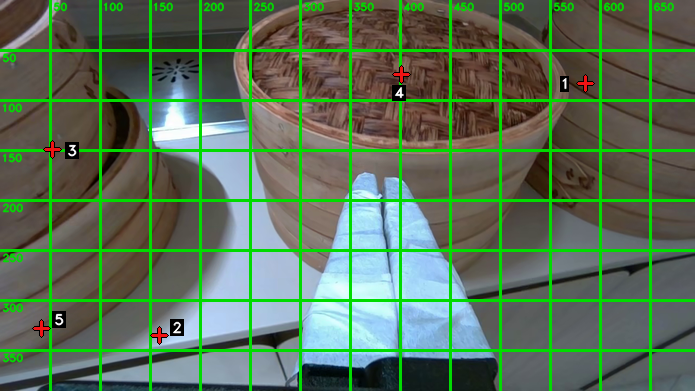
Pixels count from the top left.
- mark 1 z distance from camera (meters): 0.329
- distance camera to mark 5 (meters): 0.272
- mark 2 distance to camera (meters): 0.300
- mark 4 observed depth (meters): 0.273
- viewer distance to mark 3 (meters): 0.227
